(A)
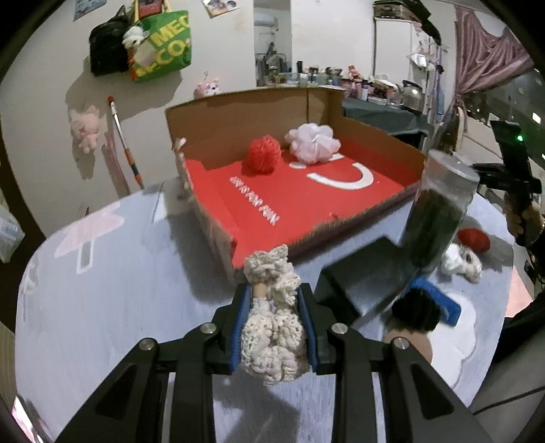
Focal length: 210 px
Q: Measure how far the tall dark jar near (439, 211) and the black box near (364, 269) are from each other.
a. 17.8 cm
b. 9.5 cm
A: b
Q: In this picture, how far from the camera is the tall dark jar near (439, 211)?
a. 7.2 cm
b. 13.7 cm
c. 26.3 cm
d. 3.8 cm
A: b
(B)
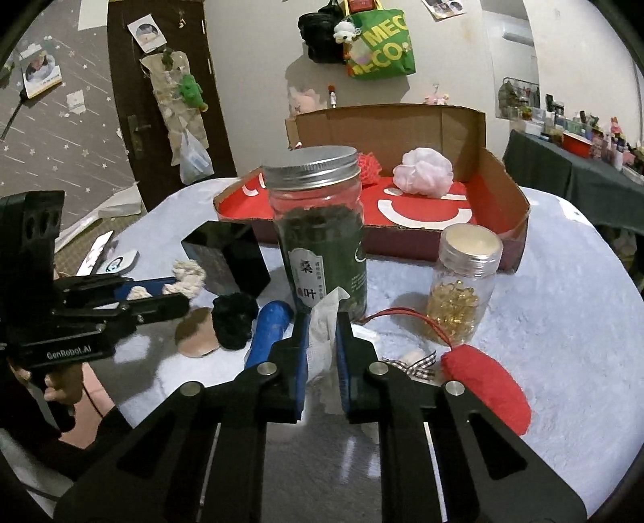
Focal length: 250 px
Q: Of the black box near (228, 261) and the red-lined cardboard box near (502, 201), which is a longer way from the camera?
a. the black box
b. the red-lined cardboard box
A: b
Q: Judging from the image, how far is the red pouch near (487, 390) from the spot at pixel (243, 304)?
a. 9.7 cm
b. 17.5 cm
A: b
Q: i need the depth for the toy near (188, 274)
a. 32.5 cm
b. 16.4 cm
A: b
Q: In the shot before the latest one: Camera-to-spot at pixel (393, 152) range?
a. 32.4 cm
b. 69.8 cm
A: a
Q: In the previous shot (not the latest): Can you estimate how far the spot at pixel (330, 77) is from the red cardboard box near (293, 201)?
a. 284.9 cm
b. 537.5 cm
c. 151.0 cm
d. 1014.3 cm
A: c
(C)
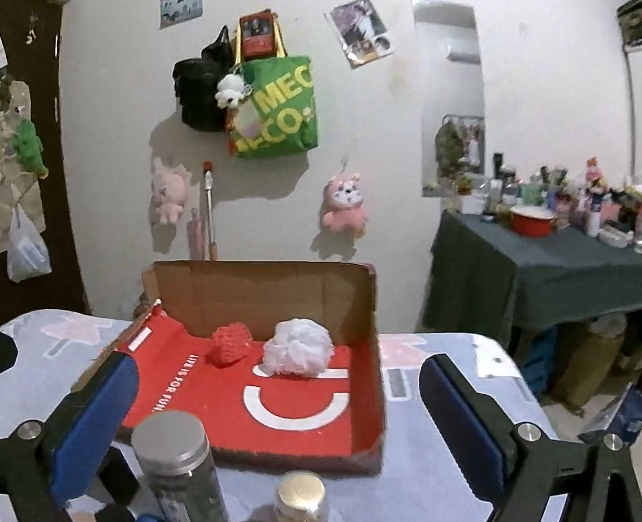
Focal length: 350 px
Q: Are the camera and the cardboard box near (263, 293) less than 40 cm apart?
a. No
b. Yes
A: a
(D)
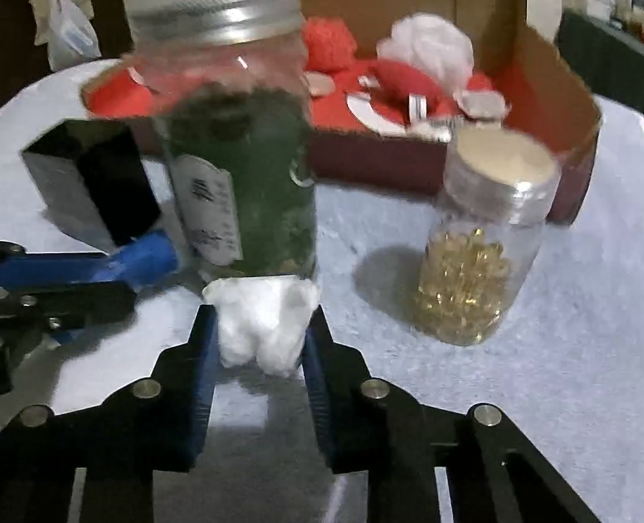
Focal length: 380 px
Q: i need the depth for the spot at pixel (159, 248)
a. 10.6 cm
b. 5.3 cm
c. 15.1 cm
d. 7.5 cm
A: c
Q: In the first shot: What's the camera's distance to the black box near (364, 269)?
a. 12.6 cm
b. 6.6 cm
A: a
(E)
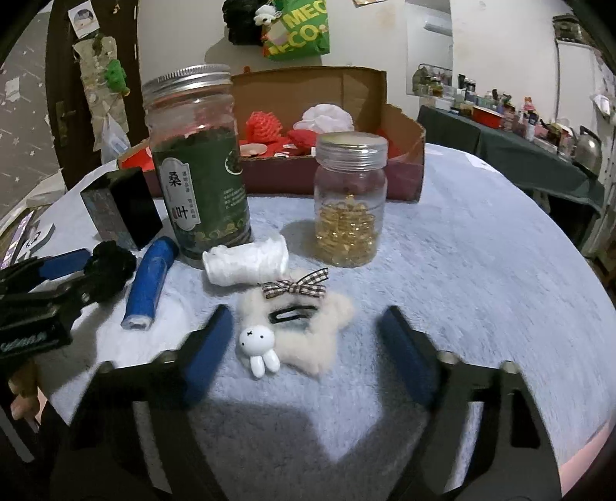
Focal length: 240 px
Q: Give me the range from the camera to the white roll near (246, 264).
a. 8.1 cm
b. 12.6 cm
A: b
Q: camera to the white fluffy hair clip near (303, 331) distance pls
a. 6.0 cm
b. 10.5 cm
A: b
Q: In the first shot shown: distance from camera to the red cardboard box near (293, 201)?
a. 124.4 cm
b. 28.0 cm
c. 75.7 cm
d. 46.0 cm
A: b
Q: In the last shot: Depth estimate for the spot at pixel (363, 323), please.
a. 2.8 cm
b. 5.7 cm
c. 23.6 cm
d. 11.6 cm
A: d
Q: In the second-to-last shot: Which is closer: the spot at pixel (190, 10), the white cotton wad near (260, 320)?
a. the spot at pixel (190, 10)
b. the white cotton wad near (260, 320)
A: a
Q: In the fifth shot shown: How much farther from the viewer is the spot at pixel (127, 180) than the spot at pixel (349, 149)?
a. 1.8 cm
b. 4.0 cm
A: b
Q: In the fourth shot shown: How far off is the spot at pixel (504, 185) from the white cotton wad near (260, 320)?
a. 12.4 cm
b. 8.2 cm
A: b
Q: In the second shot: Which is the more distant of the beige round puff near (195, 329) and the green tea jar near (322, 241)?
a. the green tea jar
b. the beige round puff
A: b
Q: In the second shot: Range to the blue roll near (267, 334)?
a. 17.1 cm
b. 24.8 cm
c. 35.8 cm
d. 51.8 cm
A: a
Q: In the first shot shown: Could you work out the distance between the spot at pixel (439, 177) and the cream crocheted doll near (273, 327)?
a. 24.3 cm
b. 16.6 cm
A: b
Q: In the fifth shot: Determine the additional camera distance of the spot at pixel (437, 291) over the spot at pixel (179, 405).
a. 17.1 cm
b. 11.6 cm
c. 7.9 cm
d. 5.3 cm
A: c
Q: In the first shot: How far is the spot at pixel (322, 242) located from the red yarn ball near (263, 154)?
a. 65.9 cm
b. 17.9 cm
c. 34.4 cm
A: b
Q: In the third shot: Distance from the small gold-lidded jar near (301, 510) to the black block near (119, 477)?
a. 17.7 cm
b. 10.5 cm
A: a
